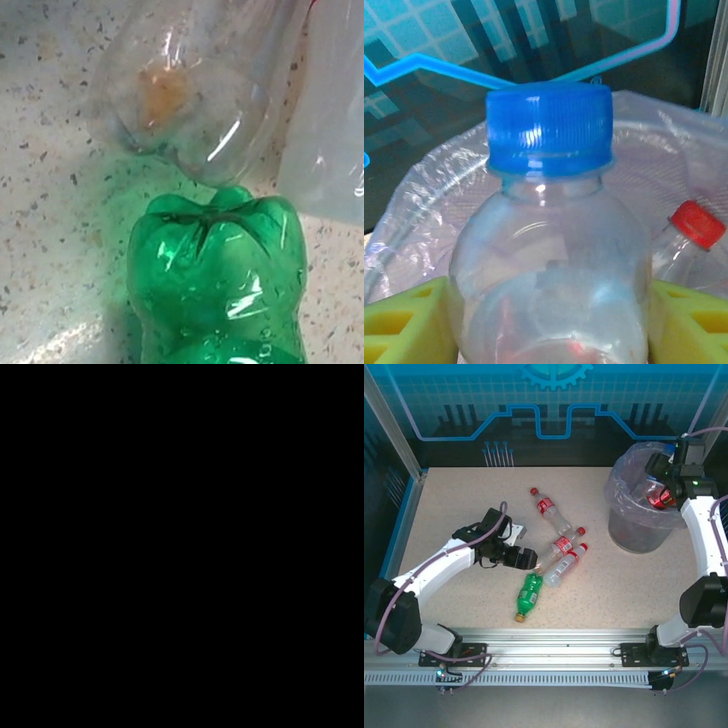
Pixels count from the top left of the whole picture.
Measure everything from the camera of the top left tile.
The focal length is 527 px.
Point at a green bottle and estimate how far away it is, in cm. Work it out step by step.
Pixel: (216, 314)
Edge pixels: (141, 321), (297, 313)
Size in pixels = sqrt((297 - 141)**2 + (321 - 313)**2) = 156 px
Real size ~ 5.1 cm
Depth = focal length * real size / size in pixels = 527 * 5.1 / 156 = 17.2 cm
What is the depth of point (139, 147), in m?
0.170
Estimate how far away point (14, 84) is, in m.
0.185
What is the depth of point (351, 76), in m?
0.180
